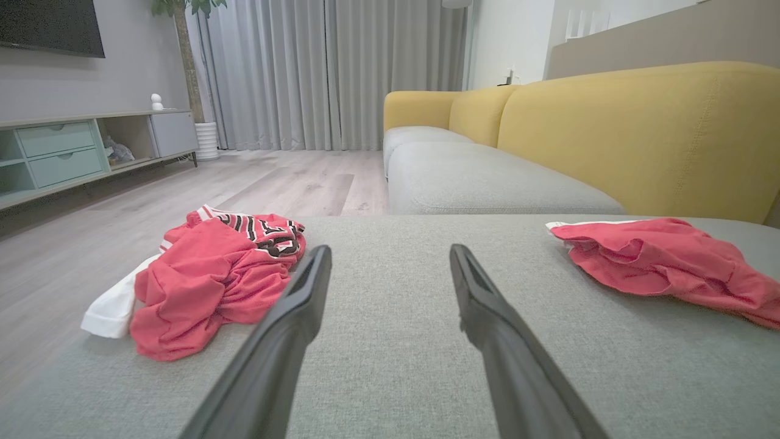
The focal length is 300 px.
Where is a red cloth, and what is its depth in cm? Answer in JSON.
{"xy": [215, 281], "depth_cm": 24.7}
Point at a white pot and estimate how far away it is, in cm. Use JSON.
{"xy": [204, 128], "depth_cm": 288.4}
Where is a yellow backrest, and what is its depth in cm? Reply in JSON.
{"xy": [659, 133], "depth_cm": 69.0}
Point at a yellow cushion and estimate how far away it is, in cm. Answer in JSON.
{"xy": [478, 105], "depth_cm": 198.9}
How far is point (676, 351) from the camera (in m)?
0.23
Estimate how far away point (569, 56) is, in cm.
155.1
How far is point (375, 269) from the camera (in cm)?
33.8
